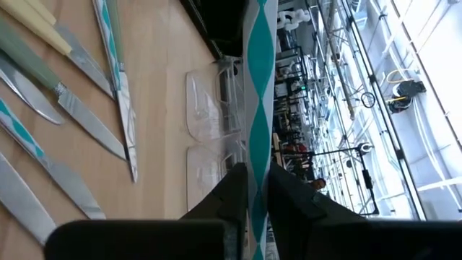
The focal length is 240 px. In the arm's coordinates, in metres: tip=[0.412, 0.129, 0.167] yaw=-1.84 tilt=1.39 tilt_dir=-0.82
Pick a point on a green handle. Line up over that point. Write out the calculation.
Green handle: pixel (13, 45)
Going straight down, the gripper lands at: (8, 207)
Offset right in the picture: about -0.056 m, ignoring height (the point only appears right of the landing spot because of the viewpoint)
Offset up in the picture: about 0.098 m
Picture right, in the arm's axes = (cos(yaw), sin(yaw)) = (cos(-1.84), sin(-1.84)) = (-0.266, -0.964)
Picture up, in the arm's axes = (-sin(yaw), cos(yaw)) = (0.964, -0.266)
Move = offset right * picture right + offset up * picture up = -0.056 * (-0.266, -0.964) + 0.098 * (0.964, -0.266) = (0.109, 0.028) m
Goal = tip + move = (0.412, 0.129) + (0.109, 0.028) = (0.521, 0.157) m
Distance to move = sqrt(0.109^2 + 0.028^2) = 0.113 m
Lined up already (within 0.02 m)? 0.113 >= 0.02, so no
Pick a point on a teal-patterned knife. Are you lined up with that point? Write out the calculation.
Teal-patterned knife: pixel (69, 180)
Going straight down, the gripper lands at: (8, 207)
Offset right in the picture: about 0.032 m
Offset up in the picture: about 0.033 m
Picture right, in the arm's axes = (cos(yaw), sin(yaw)) = (cos(-1.84), sin(-1.84)) = (-0.266, -0.964)
Picture up, in the arm's axes = (-sin(yaw), cos(yaw)) = (0.964, -0.266)
Move = offset right * picture right + offset up * picture up = 0.032 * (-0.266, -0.964) + 0.033 * (0.964, -0.266) = (0.023, -0.040) m
Goal = tip + move = (0.412, 0.129) + (0.023, -0.040) = (0.435, 0.089) m
Distance to move = sqrt(0.023^2 + (-0.040)^2) = 0.046 m
Lined up (within 0.02 m)? 0.046 >= 0.02, so no
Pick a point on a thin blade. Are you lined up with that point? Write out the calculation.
Thin blade: pixel (18, 198)
Going straight down, the gripper lands at: (8, 207)
Offset right in the picture: about 0.002 m
Offset up in the picture: about 0.007 m
Picture right, in the arm's axes = (cos(yaw), sin(yaw)) = (cos(-1.84), sin(-1.84)) = (-0.266, -0.964)
Picture up, in the arm's axes = (-sin(yaw), cos(yaw)) = (0.964, -0.266)
Move = offset right * picture right + offset up * picture up = 0.002 * (-0.266, -0.964) + 0.007 * (0.964, -0.266) = (0.006, -0.004) m
Goal = tip + move = (0.412, 0.129) + (0.006, -0.004) = (0.418, 0.125) m
Distance to move = sqrt(0.006^2 + (-0.004)^2) = 0.007 m
Lined up (within 0.02 m)? 0.007 < 0.02, so yes
